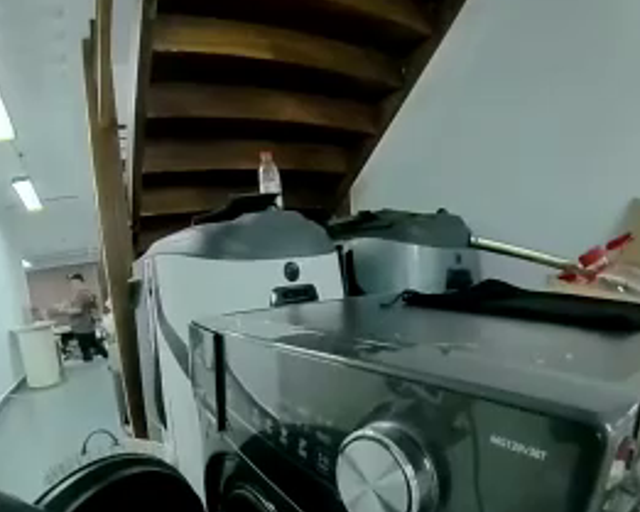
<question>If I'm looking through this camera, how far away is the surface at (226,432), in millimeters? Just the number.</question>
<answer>408</answer>
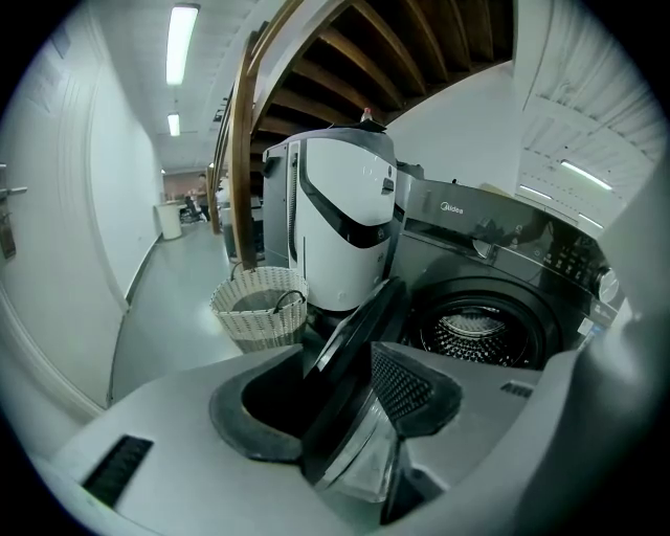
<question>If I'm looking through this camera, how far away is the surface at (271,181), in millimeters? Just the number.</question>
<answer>719</answer>
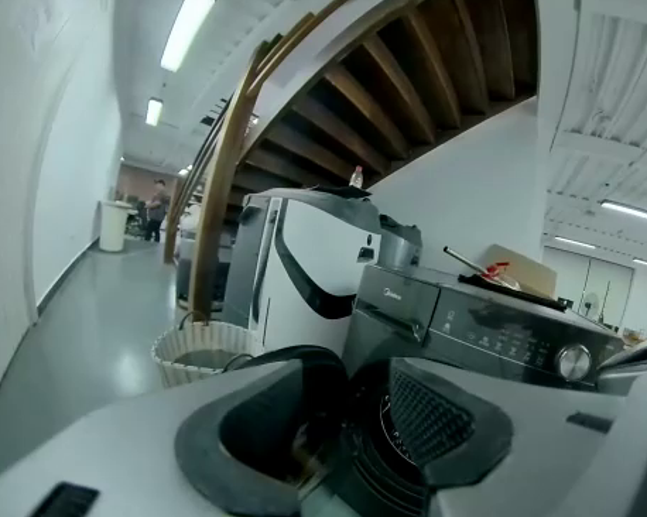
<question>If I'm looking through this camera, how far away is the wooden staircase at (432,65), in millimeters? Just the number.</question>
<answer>925</answer>
